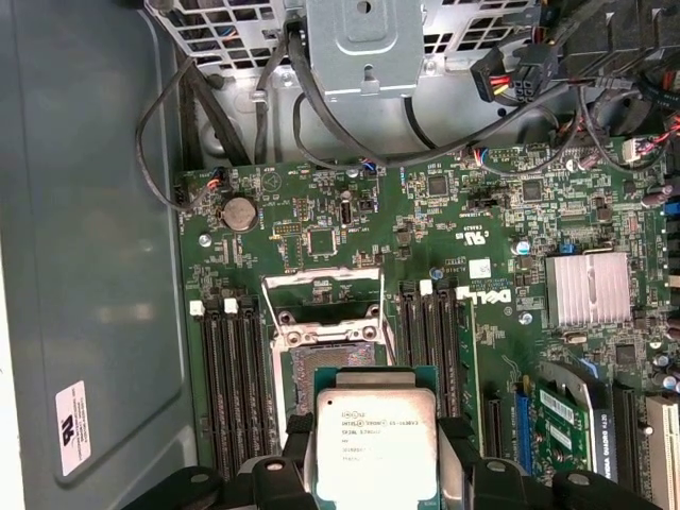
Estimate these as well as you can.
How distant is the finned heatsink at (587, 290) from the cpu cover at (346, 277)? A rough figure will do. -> 144 millimeters
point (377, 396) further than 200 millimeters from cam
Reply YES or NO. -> NO
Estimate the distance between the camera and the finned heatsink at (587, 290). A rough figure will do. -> 249 millimeters
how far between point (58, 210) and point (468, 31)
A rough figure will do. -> 228 millimeters
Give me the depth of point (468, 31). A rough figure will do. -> 239 millimeters
